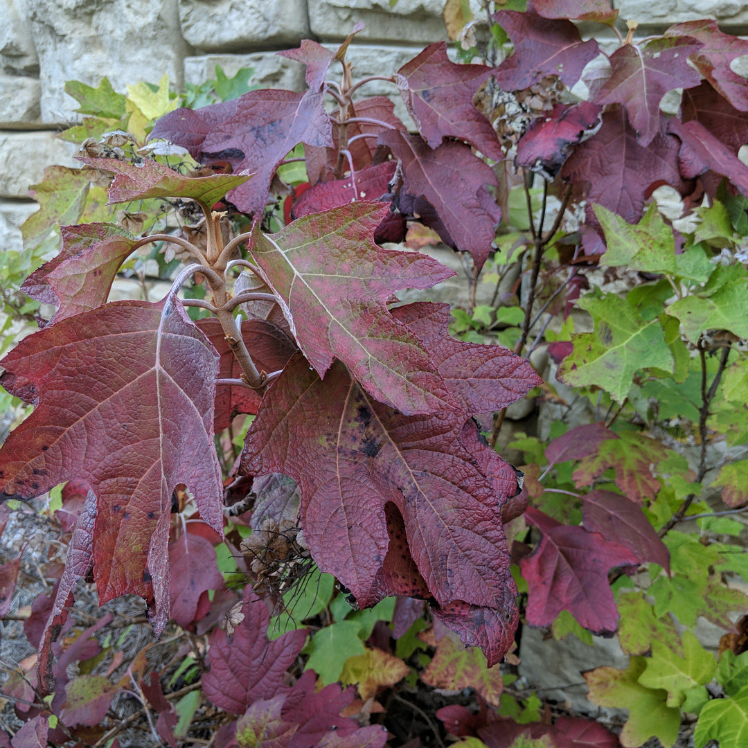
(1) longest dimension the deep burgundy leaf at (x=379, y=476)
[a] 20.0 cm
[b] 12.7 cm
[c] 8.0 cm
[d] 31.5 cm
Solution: [a]
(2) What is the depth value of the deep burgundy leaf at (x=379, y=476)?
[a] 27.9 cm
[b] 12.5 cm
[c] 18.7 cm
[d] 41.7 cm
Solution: [d]
